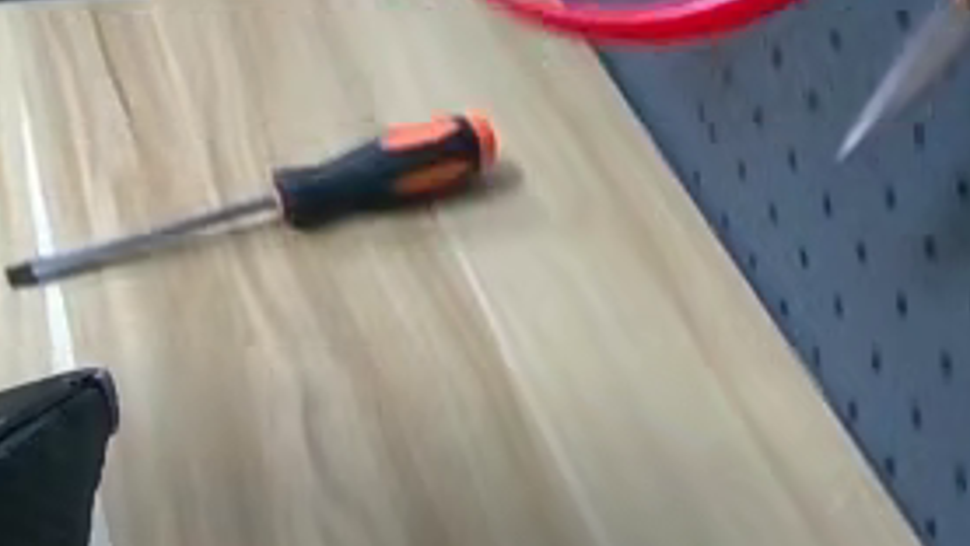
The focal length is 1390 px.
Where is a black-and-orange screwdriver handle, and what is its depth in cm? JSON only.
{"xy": [411, 166], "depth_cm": 49.7}
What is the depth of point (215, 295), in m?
0.458
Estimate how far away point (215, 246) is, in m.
0.476
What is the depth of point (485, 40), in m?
0.590
